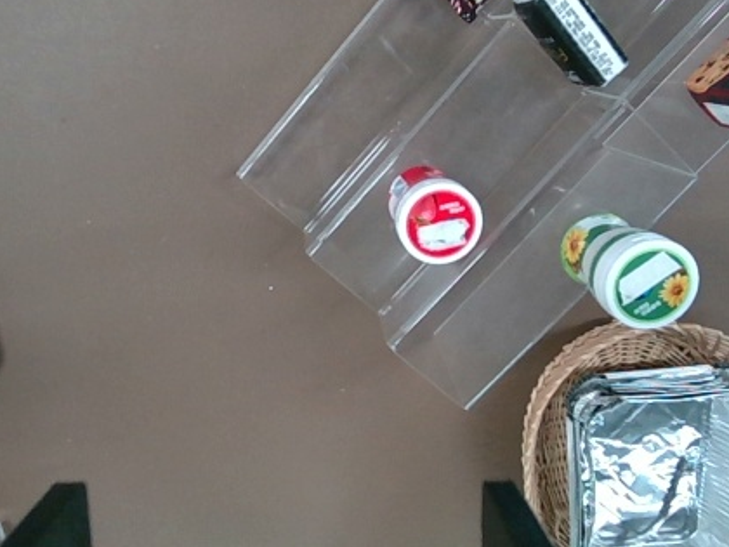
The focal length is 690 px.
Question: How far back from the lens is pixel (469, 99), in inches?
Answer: ~23.0 in.

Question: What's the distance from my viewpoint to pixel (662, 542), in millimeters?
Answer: ~654 mm.

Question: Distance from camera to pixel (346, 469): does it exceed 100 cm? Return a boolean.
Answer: False

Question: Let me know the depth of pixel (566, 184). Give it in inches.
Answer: ~22.8 in.

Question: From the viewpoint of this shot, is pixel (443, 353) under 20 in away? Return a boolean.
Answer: False

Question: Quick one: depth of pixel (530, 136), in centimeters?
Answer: ~60.5 cm.

